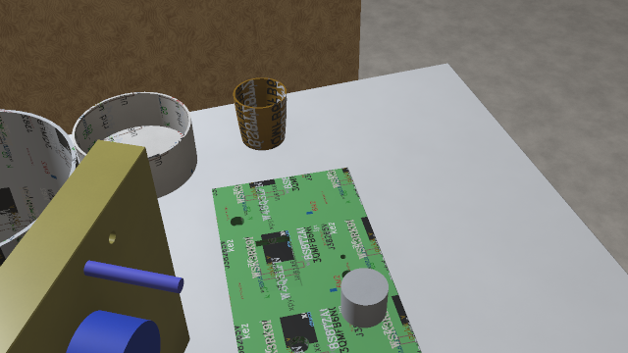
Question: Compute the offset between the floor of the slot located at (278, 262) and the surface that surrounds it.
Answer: ~6 millimeters.

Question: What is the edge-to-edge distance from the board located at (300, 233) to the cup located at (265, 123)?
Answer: ~55 millimeters.

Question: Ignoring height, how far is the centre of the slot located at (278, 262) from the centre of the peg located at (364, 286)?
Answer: ~70 millimeters.

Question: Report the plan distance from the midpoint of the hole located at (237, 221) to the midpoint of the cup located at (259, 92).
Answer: ~123 millimeters.

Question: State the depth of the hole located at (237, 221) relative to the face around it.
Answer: ~9 millimeters.

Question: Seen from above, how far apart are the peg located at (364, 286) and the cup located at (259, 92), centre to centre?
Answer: ~218 millimeters.

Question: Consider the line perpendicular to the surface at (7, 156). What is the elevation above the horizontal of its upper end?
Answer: ~2°.

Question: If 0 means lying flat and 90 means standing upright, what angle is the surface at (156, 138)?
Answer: ~0°.

